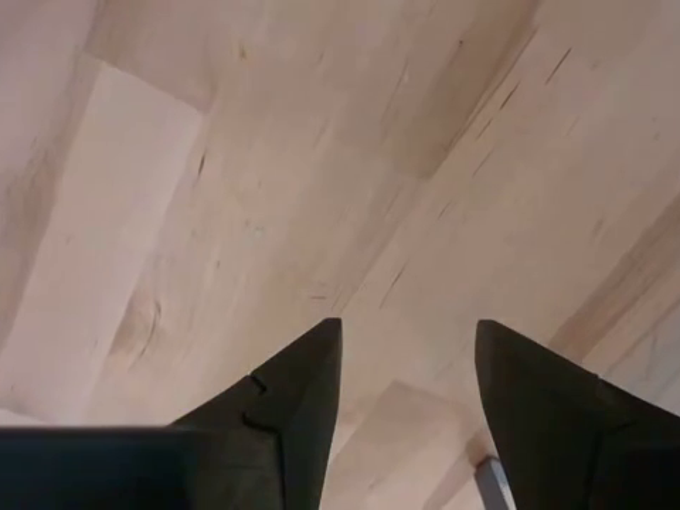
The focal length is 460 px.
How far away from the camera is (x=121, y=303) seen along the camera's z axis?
22.3 centimetres

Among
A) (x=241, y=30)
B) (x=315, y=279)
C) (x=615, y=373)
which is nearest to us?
(x=241, y=30)

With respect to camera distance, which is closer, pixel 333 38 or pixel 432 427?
pixel 333 38

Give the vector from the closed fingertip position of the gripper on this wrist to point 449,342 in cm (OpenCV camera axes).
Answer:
(4.1, 2.7, 13.4)

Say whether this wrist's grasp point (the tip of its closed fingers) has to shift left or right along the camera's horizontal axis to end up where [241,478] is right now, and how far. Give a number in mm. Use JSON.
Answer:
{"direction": "left", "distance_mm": 28}

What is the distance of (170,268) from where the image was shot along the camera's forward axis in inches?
8.46

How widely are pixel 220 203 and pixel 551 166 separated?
147 mm

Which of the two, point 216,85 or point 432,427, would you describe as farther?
point 432,427

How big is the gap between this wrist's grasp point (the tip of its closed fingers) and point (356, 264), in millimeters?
112

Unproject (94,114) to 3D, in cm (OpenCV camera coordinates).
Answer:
(-9.4, -5.4, 18.3)

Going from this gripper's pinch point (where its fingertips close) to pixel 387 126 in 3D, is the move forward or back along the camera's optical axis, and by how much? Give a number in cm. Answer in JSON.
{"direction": "forward", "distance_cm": 8.1}

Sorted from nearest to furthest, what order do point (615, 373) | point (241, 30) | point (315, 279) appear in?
1. point (241, 30)
2. point (315, 279)
3. point (615, 373)

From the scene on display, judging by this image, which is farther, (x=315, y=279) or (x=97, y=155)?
(x=315, y=279)

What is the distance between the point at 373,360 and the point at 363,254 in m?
0.065

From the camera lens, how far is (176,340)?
0.234 m

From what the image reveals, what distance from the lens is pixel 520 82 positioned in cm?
18.3

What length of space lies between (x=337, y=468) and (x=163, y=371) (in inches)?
4.79

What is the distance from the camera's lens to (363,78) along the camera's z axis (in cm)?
18.0

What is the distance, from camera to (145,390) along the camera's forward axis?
0.812ft

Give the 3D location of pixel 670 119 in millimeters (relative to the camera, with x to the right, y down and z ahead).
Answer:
(146, -60, 192)

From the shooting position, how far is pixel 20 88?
17.8cm

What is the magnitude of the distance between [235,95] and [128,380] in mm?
157

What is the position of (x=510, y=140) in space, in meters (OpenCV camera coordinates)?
(0.074, -0.049, 0.194)

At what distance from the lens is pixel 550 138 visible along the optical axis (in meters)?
0.194

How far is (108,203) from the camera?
200mm

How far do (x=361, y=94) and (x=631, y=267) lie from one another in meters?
0.163

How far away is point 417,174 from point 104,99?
12.7 cm
